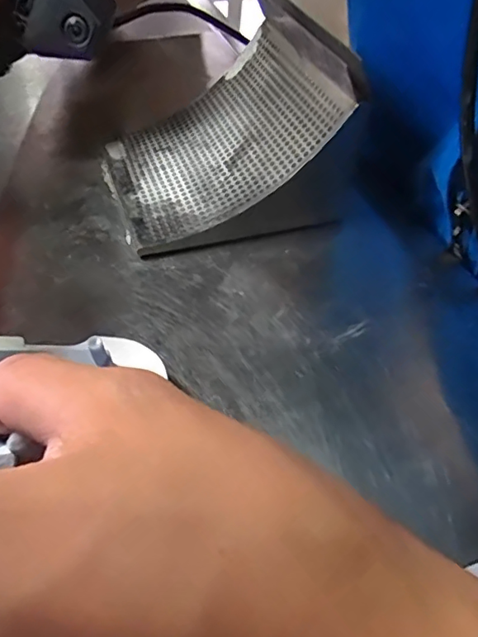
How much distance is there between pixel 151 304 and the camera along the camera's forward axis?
20.9 cm

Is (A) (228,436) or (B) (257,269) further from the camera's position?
(B) (257,269)

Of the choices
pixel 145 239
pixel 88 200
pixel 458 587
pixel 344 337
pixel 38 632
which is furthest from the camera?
pixel 88 200

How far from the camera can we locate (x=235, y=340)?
0.198 meters

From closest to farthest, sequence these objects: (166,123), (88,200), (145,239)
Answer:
(145,239) → (88,200) → (166,123)

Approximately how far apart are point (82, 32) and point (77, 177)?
0.072 meters

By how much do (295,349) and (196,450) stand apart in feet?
0.337

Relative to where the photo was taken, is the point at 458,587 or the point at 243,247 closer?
the point at 458,587

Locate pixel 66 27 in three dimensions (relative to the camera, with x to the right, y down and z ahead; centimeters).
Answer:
(-7.1, -11.9, 21.1)

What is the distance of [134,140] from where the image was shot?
0.905ft

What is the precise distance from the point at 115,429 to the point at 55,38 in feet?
0.598

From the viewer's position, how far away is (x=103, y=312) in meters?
0.206

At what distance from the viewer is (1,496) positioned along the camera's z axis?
8.2 centimetres

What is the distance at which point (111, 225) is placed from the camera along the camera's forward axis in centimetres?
23.9

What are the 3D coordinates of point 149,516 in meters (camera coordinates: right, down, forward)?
(-0.014, 0.032, 0.085)

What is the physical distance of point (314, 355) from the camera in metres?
0.197

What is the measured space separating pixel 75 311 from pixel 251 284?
72mm

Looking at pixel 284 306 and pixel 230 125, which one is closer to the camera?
pixel 284 306

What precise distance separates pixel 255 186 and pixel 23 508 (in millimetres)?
176

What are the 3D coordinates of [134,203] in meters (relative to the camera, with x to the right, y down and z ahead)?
(-0.048, -0.053, 0.240)

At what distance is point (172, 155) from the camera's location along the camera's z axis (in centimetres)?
25.9

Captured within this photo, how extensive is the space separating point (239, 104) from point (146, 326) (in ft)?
0.423

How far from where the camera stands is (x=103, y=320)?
202 millimetres
